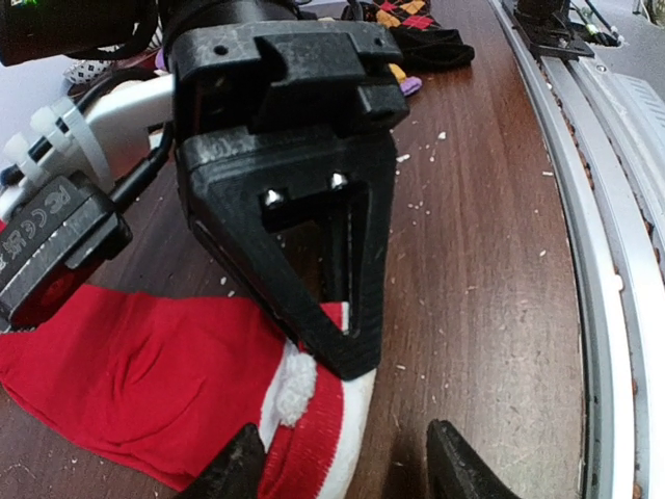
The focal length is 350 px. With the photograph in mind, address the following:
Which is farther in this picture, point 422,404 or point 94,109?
point 422,404

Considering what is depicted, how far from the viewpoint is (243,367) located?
126 millimetres

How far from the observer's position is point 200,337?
0.139m

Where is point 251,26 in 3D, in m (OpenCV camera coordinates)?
(-0.022, -0.056, 0.069)

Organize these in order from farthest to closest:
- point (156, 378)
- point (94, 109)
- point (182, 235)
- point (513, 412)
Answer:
point (182, 235) → point (156, 378) → point (513, 412) → point (94, 109)

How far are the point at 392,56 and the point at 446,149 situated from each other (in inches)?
4.56

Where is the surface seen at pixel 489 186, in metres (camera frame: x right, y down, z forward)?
(0.078, -0.038, 0.170)

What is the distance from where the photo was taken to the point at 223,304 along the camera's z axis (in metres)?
0.150

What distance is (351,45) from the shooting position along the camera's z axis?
81mm

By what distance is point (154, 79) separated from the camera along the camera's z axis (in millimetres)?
84

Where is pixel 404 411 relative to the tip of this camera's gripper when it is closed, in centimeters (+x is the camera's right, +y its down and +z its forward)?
(2.2, 0.2, 2.3)

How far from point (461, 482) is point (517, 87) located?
0.877 feet

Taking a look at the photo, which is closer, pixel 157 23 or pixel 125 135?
pixel 125 135

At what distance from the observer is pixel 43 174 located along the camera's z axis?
72mm

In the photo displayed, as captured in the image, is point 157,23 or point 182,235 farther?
point 182,235

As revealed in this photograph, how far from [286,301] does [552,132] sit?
0.660 feet

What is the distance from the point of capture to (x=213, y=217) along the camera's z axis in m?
0.089

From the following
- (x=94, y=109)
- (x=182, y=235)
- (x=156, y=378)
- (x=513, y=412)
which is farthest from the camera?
(x=182, y=235)

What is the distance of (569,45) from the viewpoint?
0.247m

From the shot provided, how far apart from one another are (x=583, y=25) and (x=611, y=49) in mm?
73

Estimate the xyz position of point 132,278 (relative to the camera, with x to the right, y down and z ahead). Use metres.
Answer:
(-0.123, 0.011, 0.180)

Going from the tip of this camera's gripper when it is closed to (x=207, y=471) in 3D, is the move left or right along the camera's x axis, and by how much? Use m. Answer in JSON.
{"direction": "left", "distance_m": 0.031}

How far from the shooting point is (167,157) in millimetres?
107

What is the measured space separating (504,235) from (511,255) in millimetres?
11

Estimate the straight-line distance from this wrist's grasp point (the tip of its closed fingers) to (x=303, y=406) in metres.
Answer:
0.016

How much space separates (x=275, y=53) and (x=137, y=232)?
0.178 meters

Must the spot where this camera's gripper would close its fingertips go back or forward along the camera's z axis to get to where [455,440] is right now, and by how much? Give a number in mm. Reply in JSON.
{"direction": "back", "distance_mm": 17}
